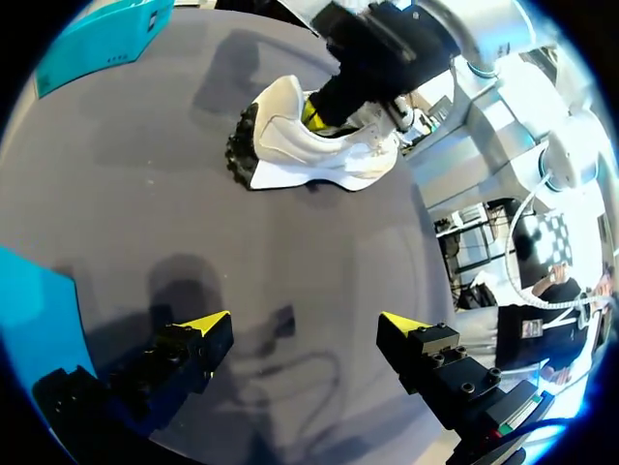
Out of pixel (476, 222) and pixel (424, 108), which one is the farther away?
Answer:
Pixel (424, 108).
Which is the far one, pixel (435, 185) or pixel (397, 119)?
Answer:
Pixel (435, 185), it's more distant.
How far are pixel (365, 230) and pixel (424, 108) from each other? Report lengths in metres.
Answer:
Close to 2.99 m.
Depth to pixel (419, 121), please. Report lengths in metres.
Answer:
I'd say 1.93 m.
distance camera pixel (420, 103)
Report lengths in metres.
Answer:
It's 2.16 m away.
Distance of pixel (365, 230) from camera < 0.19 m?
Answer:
no
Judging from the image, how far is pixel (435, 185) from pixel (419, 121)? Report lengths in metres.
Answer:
Close to 1.93 m.
